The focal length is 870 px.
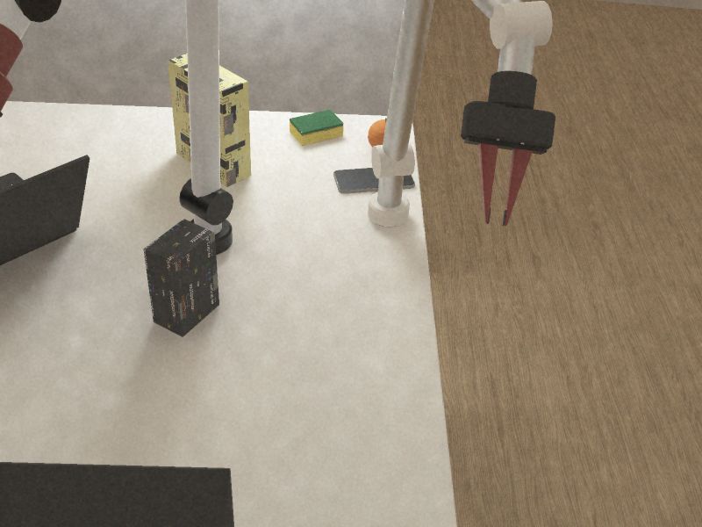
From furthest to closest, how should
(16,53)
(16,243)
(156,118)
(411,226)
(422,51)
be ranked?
1. (156,118)
2. (411,226)
3. (16,243)
4. (422,51)
5. (16,53)

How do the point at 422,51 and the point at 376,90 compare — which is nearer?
the point at 422,51

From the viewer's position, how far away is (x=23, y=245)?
1.499 meters

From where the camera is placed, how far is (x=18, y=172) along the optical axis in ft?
5.633

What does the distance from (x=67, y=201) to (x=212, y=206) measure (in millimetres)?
246

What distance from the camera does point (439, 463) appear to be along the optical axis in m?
1.221

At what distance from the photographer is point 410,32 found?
135.6 centimetres

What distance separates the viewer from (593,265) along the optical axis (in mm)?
2815

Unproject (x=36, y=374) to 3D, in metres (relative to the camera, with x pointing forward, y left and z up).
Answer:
(1.313, 0.473, -0.167)

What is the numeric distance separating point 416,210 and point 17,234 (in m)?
0.720

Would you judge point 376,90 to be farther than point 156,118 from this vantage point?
Yes

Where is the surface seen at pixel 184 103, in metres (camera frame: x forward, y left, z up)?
(1.685, 0.320, 0.309)

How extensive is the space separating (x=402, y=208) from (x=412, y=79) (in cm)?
28.2

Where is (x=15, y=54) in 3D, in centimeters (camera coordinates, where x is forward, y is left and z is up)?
(112.7, 43.3, 26.9)

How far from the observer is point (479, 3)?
3.909 feet

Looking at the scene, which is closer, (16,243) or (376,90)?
(16,243)

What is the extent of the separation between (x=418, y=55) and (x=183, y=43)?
3.089ft

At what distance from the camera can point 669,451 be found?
2246 millimetres

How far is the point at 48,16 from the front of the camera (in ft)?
3.813

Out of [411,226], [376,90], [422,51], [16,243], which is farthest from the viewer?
[376,90]

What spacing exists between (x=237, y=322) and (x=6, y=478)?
40.73 inches

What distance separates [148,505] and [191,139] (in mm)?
1107

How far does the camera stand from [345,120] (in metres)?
1.926
